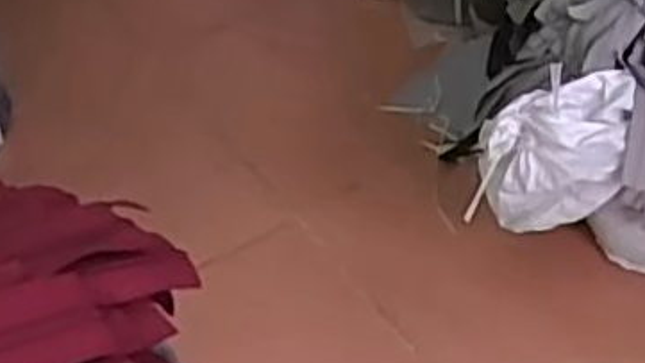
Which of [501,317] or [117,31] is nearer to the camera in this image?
[501,317]

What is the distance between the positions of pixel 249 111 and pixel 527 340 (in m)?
0.649

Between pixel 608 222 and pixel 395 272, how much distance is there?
0.304m

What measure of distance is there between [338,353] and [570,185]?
368 millimetres

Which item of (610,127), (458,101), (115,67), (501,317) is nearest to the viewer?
(610,127)

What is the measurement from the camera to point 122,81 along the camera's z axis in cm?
177.9

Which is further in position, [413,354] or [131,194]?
[131,194]

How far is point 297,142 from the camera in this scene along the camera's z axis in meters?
1.686

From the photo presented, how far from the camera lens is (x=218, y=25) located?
1.804 meters

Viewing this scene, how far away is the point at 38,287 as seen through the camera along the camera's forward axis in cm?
44.1

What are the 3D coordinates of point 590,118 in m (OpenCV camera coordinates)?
(0.327, -0.076, 1.237)

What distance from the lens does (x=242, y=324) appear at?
4.549ft

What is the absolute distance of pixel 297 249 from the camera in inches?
59.04

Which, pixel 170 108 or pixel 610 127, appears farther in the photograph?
pixel 170 108

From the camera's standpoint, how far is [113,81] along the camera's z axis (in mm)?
1777

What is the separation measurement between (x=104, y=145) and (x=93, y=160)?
0.101ft

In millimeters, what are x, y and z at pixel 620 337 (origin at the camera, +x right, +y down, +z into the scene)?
(395, 206, 1356)

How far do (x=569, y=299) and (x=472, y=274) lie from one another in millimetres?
133

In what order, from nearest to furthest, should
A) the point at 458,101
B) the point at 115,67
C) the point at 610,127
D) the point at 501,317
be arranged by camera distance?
the point at 610,127, the point at 501,317, the point at 458,101, the point at 115,67

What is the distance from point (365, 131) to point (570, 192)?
0.482 meters

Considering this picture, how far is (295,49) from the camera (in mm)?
1778

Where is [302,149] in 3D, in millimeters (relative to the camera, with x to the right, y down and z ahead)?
(-31, -53, 1677)

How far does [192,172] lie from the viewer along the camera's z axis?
1740 millimetres
